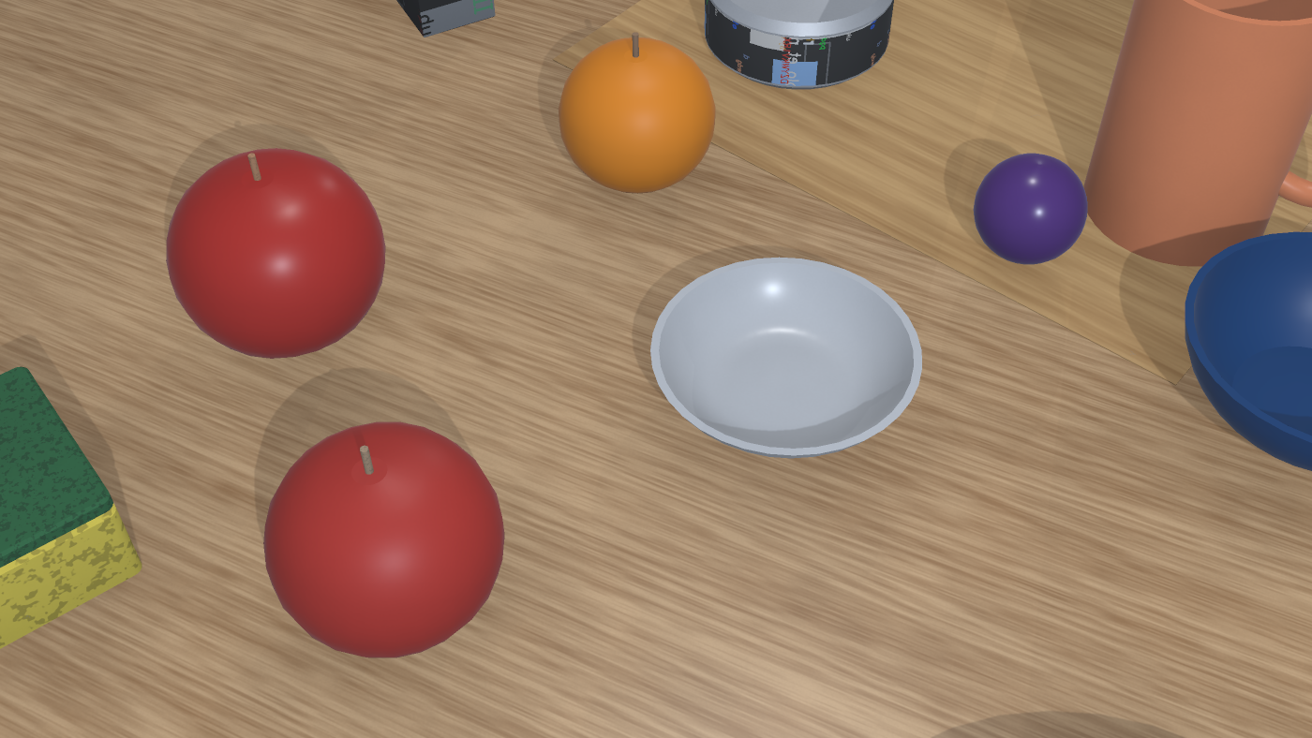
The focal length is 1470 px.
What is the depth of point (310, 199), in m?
0.508
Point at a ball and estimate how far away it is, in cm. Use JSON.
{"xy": [1030, 209], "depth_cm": 54.9}
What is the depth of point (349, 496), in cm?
42.2
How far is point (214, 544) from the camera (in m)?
0.492
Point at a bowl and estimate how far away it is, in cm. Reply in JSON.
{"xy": [786, 357], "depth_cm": 54.2}
